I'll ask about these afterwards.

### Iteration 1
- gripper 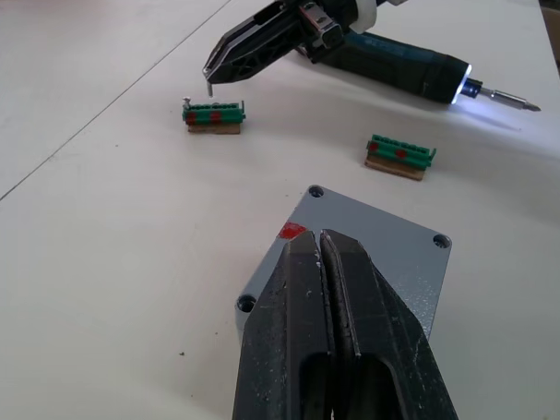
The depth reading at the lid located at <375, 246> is 16.2 cm.

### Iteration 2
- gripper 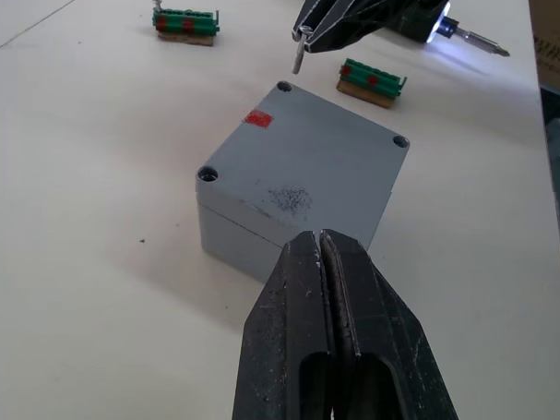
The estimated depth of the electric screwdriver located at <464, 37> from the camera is 32.8 cm.
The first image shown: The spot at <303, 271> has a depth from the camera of 7.2 cm.
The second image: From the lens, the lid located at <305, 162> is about 15.4 cm away.
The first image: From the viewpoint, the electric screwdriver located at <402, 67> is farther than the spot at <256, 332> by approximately 26.2 cm.
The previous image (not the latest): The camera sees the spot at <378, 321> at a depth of 6.2 cm.
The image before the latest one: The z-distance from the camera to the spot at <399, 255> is 15.9 cm.
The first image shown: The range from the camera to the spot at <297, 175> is 26.8 cm.
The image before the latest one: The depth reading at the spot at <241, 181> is 26.1 cm.
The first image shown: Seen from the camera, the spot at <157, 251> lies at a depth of 22.2 cm.
